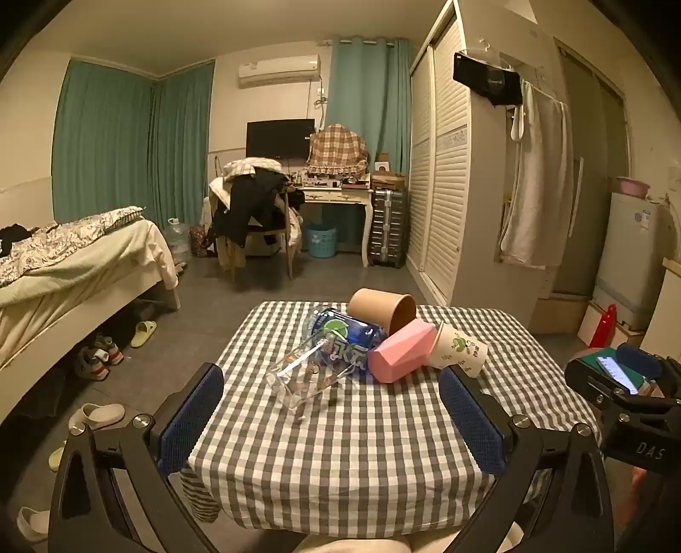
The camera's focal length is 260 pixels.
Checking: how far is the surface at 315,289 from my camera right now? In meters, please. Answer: Around 1.9 metres.
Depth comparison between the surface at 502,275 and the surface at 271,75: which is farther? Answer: The surface at 271,75 is further.
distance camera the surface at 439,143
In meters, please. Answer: Looks like 1.5 metres.
